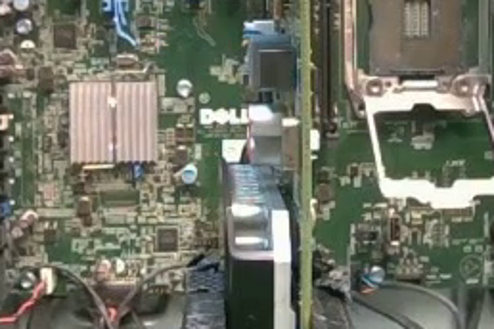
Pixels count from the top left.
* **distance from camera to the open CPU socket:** 39.3 cm
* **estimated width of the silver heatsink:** 4.5 cm
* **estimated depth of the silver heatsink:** 38.7 cm
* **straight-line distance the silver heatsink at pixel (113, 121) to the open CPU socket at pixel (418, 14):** 16.7 cm
